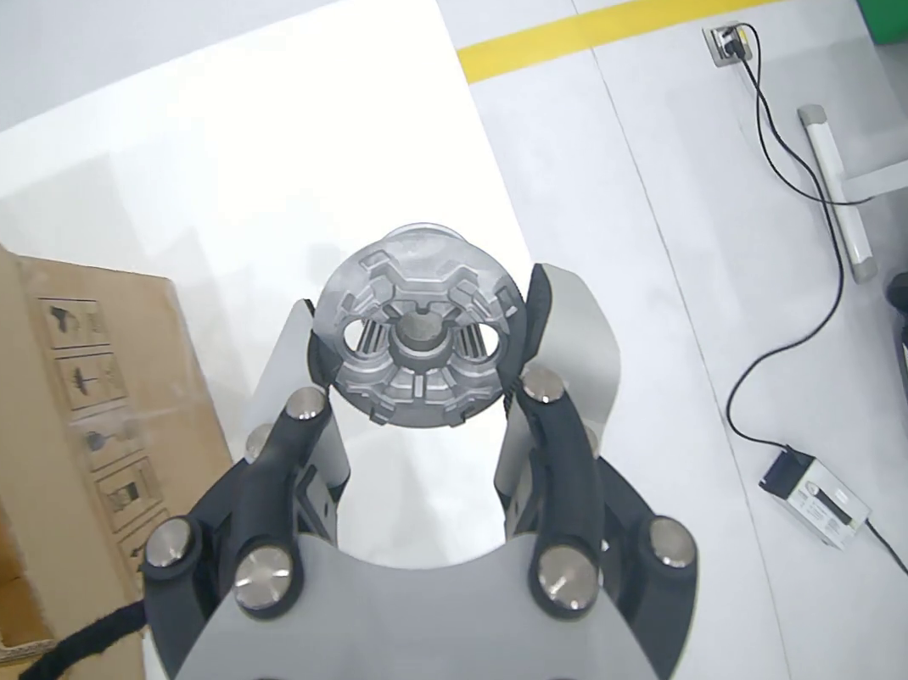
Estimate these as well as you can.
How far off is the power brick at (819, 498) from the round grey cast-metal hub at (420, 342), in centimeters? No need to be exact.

128 centimeters

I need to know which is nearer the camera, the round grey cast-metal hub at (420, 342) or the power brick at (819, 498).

The round grey cast-metal hub

